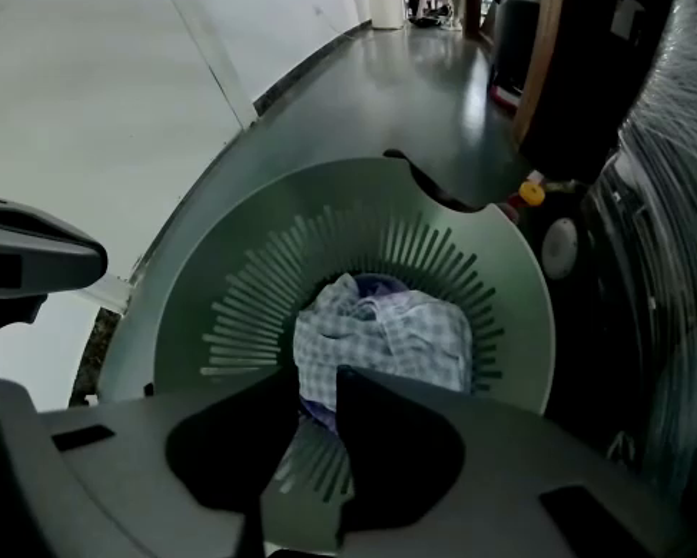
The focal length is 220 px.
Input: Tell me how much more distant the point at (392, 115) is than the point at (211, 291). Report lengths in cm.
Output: 49.9 cm
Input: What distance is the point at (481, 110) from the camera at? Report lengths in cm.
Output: 69.2 cm
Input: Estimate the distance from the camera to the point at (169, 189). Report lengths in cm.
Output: 61.8 cm
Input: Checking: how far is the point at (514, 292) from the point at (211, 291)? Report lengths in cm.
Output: 31.7 cm
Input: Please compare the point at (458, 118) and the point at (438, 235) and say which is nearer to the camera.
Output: The point at (438, 235)
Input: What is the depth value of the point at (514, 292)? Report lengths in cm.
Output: 16.9 cm
